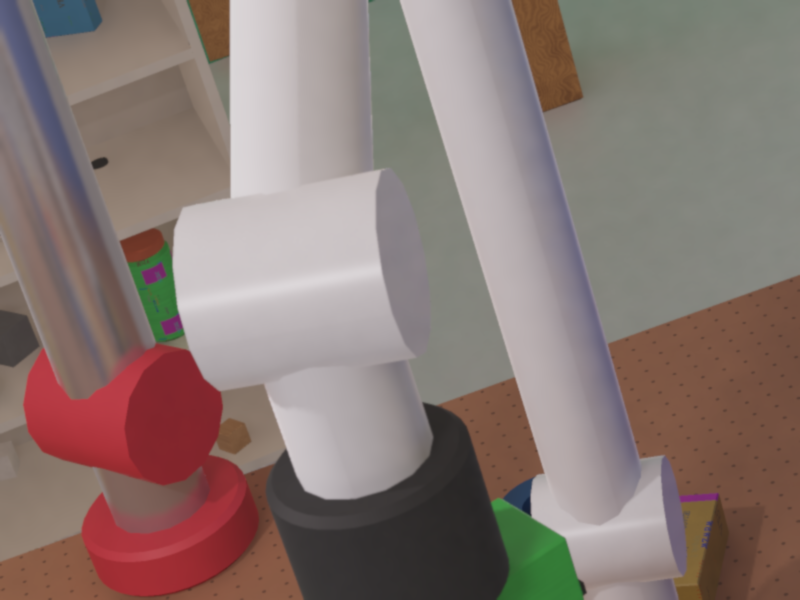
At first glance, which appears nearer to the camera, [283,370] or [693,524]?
[283,370]

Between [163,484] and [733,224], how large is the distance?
7.097 feet

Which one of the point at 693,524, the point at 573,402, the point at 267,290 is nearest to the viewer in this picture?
the point at 267,290

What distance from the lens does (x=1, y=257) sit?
3178 mm

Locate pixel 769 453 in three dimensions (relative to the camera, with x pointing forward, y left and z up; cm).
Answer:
(149.2, -22.2, -9.2)

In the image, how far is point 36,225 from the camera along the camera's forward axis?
1.43 meters

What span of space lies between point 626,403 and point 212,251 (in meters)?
0.84

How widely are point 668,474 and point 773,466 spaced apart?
0.25 meters

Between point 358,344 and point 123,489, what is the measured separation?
2.561ft

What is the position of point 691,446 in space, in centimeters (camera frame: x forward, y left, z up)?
(152.0, -17.9, -9.0)

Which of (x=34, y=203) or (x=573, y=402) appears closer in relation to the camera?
(x=573, y=402)

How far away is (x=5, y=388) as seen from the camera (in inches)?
129.77

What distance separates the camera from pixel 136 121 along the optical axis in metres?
3.40

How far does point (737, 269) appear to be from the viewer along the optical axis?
3453 millimetres

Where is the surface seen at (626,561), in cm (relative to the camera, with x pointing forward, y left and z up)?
(122.3, -11.2, -12.9)

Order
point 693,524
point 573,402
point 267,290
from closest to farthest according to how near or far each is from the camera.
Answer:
point 267,290, point 573,402, point 693,524

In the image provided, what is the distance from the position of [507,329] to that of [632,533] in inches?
4.99

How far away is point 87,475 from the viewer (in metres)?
3.44

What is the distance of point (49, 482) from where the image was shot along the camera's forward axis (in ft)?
11.31

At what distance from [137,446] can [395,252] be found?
72.9 centimetres

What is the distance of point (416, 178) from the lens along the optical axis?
395.1 centimetres

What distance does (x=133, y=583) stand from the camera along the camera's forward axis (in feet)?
5.04

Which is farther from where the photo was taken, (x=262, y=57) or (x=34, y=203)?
(x=34, y=203)
